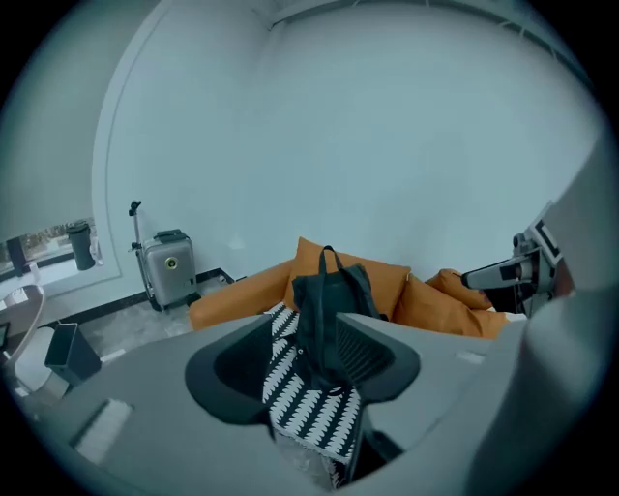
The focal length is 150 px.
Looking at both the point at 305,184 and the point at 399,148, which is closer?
the point at 399,148

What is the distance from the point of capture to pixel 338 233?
2.673ft

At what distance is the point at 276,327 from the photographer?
60.2 cm

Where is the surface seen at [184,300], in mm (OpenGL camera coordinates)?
(-959, -420, -888)

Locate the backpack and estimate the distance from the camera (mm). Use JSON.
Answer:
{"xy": [329, 292], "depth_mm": 415}

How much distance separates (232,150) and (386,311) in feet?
5.138

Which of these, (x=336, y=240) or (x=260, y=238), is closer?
(x=336, y=240)

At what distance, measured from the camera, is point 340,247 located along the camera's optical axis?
822 millimetres

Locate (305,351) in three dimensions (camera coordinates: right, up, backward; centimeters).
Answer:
(-1.1, -34.3, -41.8)

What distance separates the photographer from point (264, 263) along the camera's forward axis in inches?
45.22

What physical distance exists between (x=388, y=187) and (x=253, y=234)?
3.269 ft

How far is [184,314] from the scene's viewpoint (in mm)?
837

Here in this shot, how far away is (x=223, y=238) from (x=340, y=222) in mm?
1106

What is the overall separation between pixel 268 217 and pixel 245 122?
90.1 cm

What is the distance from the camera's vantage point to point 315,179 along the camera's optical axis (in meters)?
0.818

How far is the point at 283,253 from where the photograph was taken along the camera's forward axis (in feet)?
3.406

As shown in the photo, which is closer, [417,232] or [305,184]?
[417,232]

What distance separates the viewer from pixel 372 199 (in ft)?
2.257
